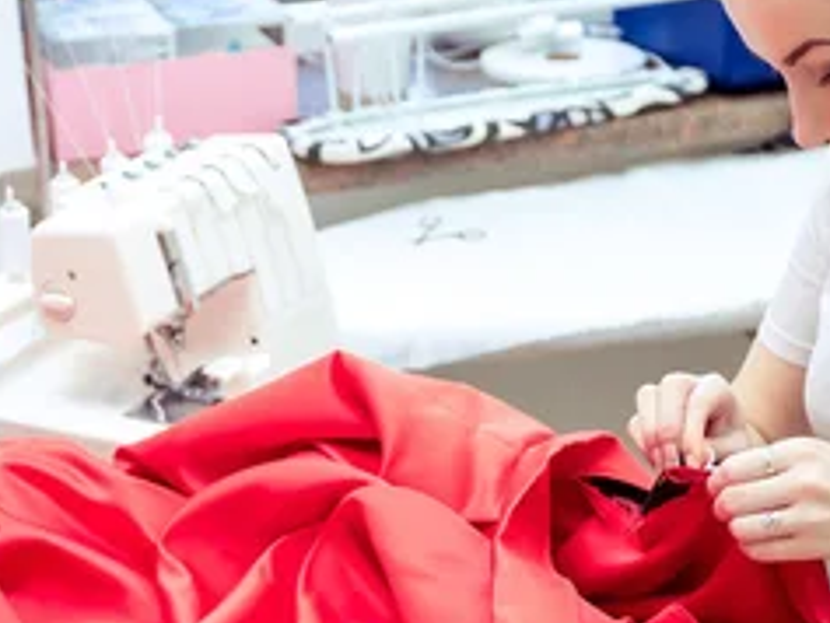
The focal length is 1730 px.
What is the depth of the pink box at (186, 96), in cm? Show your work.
Opposite edges: (48, 113), (297, 91)
True size ≈ 35.3 cm
Apparent size = √((297 − 48)² + (113 − 91)²) = 250 px
Distance = focal length × true size / apparent size = 1730 × 35.3 / 250 = 244.3 cm
